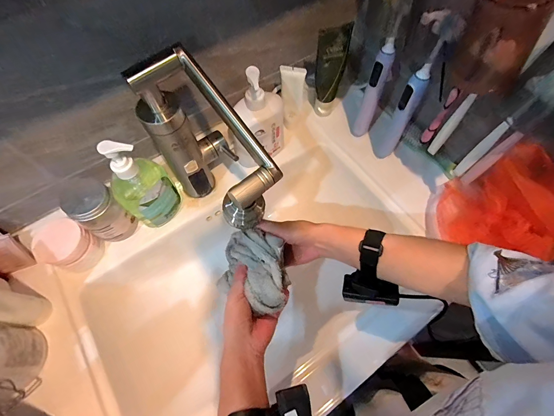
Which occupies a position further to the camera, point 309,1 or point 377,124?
point 377,124

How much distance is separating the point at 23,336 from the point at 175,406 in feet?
0.790

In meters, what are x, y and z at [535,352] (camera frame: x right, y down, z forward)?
(0.195, 0.109, 0.214)

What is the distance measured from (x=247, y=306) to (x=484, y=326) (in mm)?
250

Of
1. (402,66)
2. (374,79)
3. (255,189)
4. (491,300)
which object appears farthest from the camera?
(402,66)

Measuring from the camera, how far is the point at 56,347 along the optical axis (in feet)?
1.367

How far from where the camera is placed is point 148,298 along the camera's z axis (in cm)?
54.4

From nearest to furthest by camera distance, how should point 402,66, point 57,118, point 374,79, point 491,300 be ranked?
point 491,300 < point 57,118 < point 374,79 < point 402,66

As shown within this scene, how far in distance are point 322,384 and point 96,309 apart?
0.383 metres

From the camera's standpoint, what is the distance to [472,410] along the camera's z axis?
0.646 feet

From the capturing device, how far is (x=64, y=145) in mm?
399

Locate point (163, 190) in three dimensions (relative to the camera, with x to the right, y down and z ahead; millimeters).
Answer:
(-176, -28, 440)

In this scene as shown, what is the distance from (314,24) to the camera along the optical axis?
0.512 meters

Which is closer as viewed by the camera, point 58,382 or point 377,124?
point 58,382

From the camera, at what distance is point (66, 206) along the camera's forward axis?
1.314ft

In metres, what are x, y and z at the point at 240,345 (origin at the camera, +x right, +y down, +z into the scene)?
(-0.042, 0.158, 0.328)

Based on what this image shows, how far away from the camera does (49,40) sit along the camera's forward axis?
31.0cm

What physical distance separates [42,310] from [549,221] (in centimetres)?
72.7

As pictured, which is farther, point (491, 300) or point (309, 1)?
point (309, 1)

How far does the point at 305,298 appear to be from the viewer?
0.556 meters

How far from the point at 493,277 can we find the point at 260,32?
1.540 feet

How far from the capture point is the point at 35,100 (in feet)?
1.121

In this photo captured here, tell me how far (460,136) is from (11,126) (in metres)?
0.668
